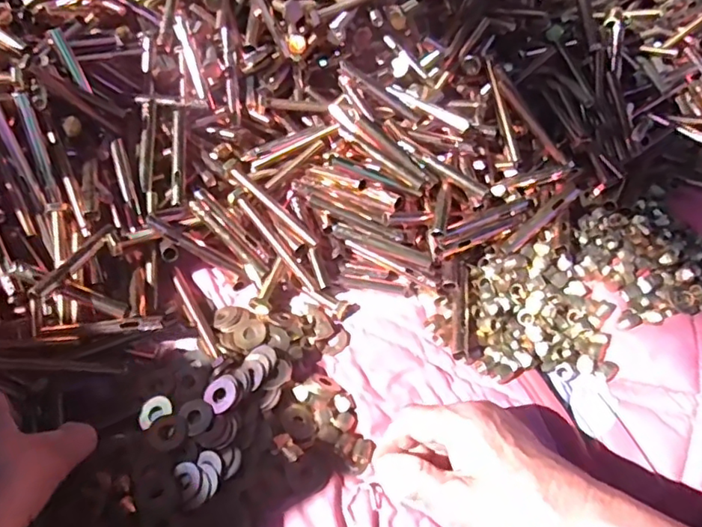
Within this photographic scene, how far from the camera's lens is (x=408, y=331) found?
429 millimetres

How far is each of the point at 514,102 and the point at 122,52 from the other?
0.349 m

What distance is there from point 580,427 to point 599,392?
0.036 m

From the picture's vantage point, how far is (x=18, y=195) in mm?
403

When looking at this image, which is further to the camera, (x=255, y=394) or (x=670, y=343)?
(x=670, y=343)

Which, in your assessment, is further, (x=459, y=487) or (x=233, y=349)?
(x=233, y=349)

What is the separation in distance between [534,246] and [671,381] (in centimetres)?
14.1

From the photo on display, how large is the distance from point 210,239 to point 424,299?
0.183 meters

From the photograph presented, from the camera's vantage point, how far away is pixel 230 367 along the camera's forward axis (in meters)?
0.385

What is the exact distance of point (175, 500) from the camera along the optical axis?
32.9 centimetres

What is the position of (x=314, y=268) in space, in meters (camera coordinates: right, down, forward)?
(-0.029, 0.004, 0.439)

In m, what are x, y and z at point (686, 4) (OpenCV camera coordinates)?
(0.404, -0.312, 0.685)

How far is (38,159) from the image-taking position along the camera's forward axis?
41.1cm

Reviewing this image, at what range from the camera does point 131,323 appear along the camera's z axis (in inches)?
15.08

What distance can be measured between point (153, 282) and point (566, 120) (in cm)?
40.4

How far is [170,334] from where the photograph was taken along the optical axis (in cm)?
41.7

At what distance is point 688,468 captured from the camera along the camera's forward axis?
38.4 cm

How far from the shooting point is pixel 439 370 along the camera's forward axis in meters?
0.408

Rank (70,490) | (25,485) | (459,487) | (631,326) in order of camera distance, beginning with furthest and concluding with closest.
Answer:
1. (631,326)
2. (70,490)
3. (459,487)
4. (25,485)

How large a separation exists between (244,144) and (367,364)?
0.244 m

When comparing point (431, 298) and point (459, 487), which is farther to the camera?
point (431, 298)

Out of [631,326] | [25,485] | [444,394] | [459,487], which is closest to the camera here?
[25,485]

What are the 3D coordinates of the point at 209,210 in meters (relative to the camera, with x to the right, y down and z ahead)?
(-0.115, -0.043, 0.443)
